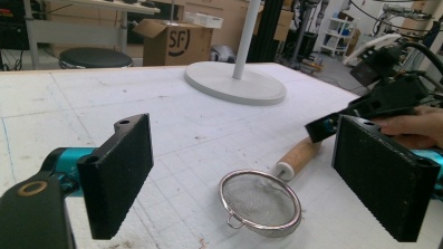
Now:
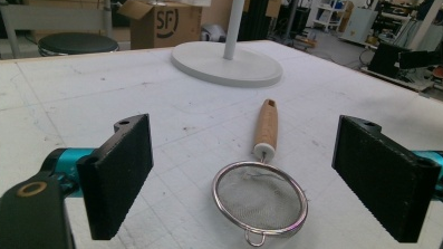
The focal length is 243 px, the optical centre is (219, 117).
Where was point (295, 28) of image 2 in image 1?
[302, 52]
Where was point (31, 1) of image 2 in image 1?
[54, 17]
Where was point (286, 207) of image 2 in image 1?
[283, 208]
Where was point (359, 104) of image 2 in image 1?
hidden
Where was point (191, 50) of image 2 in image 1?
[203, 69]
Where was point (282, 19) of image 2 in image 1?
[290, 43]
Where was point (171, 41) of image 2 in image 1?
[182, 59]
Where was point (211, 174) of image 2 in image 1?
[219, 177]
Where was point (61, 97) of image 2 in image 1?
[90, 105]
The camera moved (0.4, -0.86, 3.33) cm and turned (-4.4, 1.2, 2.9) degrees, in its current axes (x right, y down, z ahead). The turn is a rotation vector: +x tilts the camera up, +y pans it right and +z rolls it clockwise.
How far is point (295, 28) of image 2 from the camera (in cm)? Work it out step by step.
In image 1: (302, 52)
Lens distortion: small
With the camera's turn undone = (302, 52) rotated by (4.4, -1.2, -2.9) degrees = (294, 28)
Parallax in x = 294 - 295 = -1 px, too small to triangulate
Estimated depth: about 359.1 cm
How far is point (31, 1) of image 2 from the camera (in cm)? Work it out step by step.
In image 1: (54, 17)
Lens distortion: small
With the camera's turn undone = (54, 17) rotated by (4.4, -1.2, -2.9) degrees = (35, 2)
Parallax in x = 35 - 31 = 4 px, too small to triangulate
Estimated depth: about 184.4 cm
